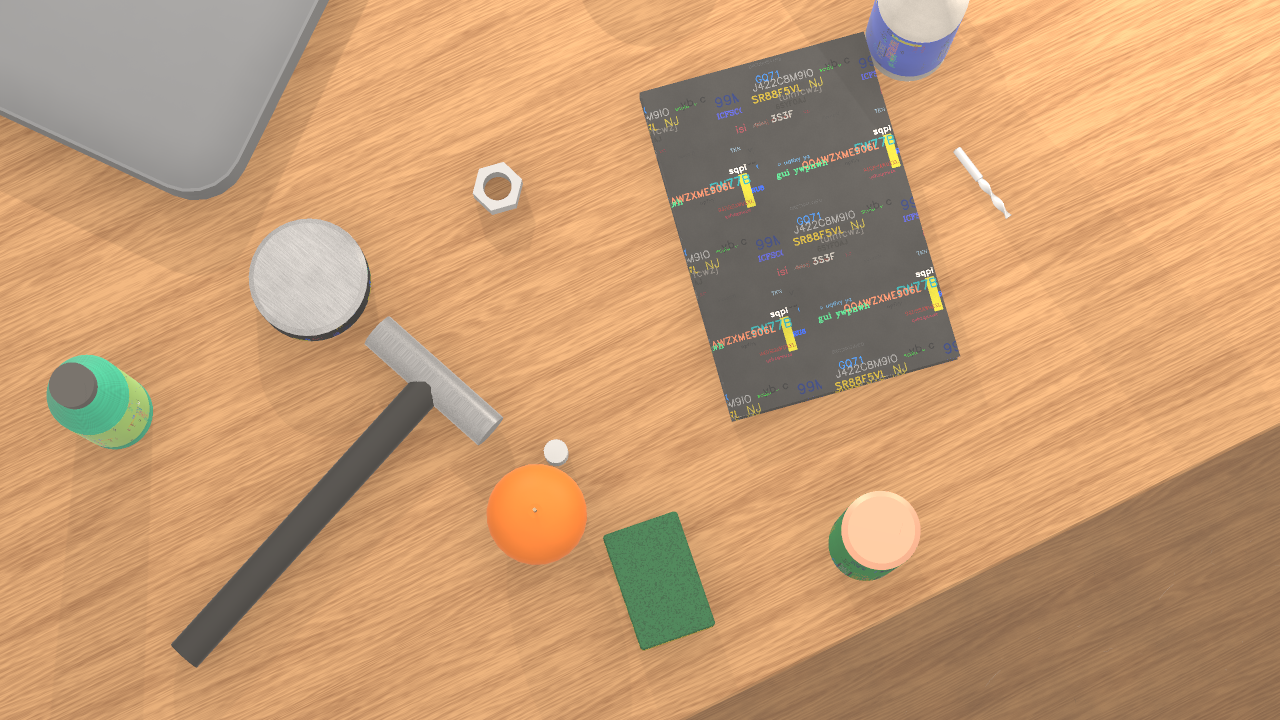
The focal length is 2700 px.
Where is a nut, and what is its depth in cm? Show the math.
Pixel: (494, 173)
Edges: (473, 195), (521, 181)
Apparent size = √((521 − 473)² + (195 − 181)²) = 50 px
Actual size ≈ 3.6 cm
Distance = focal length × actual size / apparent size = 2700 × 3.6 / 50 = 194.4 cm
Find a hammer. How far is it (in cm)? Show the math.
Pixel: (344, 479)
Edges: (185, 659), (445, 367)
Apparent size = √((445 − 185)² + (659 − 367)²) = 391 px
Actual size ≈ 27.5 cm
Distance = focal length × actual size / apparent size = 2700 × 27.5 / 391 = 189.9 cm
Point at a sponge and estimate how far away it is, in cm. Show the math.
Pixel: (659, 581)
Edges: (639, 523), (678, 638)
Apparent size = √((678 − 639)² + (638 − 523)²) = 121 px
Actual size ≈ 8.6 cm
Distance = focal length × actual size / apparent size = 2700 × 8.6 / 121 = 191.9 cm
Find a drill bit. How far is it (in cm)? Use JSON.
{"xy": [980, 180], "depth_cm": 196.8}
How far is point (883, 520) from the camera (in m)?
1.804
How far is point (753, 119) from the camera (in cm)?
196.2
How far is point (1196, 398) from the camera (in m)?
1.951
